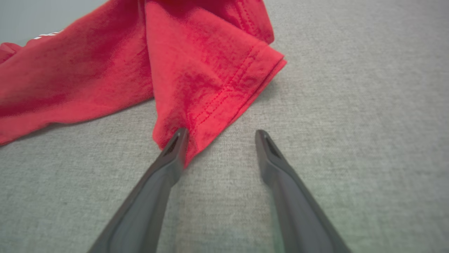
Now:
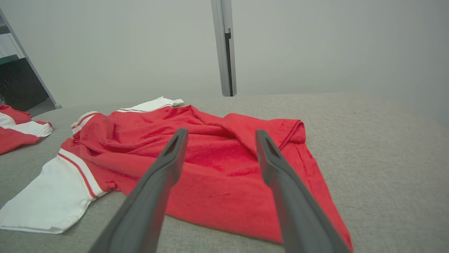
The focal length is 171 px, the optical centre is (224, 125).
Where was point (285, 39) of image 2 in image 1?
out of view
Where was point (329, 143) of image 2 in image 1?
[370, 51]
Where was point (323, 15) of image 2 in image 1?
out of view
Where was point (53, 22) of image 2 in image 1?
out of view
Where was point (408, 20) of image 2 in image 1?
out of view
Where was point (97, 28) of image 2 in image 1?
out of view
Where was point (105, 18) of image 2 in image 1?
out of view
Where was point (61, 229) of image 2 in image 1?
out of view
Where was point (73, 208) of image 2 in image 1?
out of view
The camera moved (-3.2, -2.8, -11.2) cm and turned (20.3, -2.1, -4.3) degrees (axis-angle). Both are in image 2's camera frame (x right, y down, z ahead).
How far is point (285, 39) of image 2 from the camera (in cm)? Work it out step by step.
Same point in image 1: out of view, so can't triangulate
Estimated depth ≈ 59.2 cm
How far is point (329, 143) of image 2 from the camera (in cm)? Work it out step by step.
Same point in image 1: (370, 51)
Lens distortion: too large to triangulate
Estimated depth ≈ 25.0 cm
